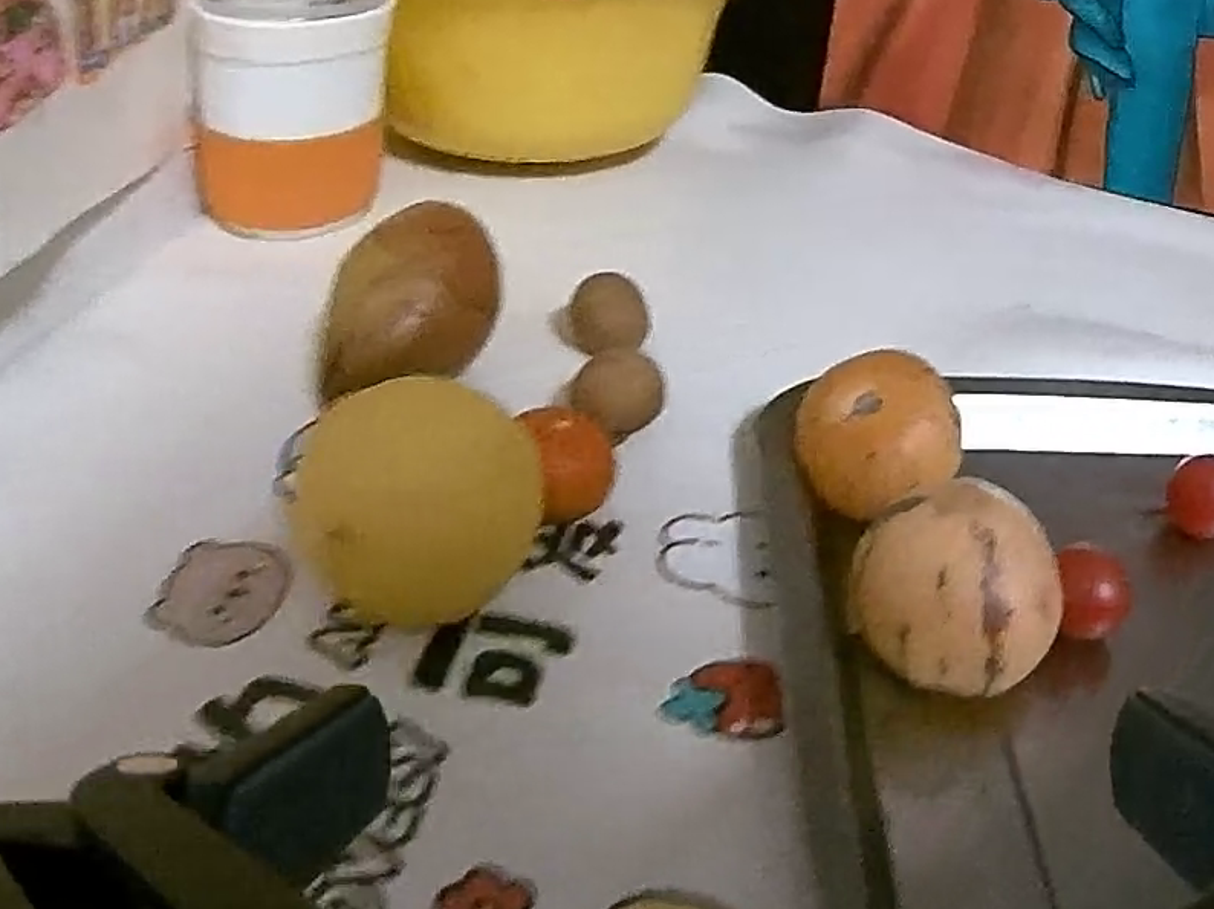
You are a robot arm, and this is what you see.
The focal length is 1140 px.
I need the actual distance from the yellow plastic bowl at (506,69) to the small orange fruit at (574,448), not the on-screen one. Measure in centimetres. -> I'd say 23.8 centimetres.
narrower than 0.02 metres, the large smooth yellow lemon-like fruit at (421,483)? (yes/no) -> No.
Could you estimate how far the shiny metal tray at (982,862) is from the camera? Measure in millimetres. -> I'd say 219 millimetres.
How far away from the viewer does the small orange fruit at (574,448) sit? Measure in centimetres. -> Roughly 29.4 centimetres from the viewpoint.
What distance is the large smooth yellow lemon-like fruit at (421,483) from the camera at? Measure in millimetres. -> 233 millimetres from the camera.
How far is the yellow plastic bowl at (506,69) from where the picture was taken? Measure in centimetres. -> That's 46.2 centimetres.
